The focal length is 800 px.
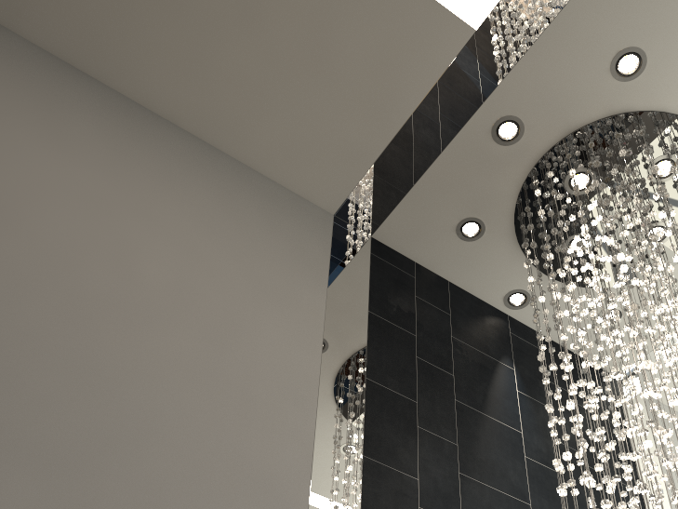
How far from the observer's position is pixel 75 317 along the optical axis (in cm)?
367

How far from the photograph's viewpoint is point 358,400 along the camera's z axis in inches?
172

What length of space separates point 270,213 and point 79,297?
1.57 metres

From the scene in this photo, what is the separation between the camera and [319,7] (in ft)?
15.3

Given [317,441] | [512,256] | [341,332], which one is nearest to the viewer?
[317,441]

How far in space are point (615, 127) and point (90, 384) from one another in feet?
10.7

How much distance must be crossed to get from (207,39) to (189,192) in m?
0.81

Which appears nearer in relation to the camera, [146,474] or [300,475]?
[146,474]

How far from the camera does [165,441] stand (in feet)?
11.4

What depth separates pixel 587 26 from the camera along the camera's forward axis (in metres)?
4.64

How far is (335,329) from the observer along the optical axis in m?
4.67

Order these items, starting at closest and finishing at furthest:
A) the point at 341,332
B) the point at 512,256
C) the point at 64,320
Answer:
the point at 64,320
the point at 341,332
the point at 512,256

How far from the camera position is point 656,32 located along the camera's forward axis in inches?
183

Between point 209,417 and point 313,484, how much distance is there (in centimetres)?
60

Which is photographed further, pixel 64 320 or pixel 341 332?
pixel 341 332

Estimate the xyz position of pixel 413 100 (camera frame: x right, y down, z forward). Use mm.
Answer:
(427, -854, 4940)

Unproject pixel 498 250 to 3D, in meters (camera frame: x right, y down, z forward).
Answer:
(1.08, -0.02, 5.56)

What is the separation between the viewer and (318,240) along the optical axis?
5166 mm

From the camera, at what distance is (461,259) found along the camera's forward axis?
563cm

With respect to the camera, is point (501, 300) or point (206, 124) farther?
point (501, 300)

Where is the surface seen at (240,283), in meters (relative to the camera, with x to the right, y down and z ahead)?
(-0.54, 0.16, 4.47)

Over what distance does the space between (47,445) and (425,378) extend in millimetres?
2410

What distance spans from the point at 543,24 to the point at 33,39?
2776mm
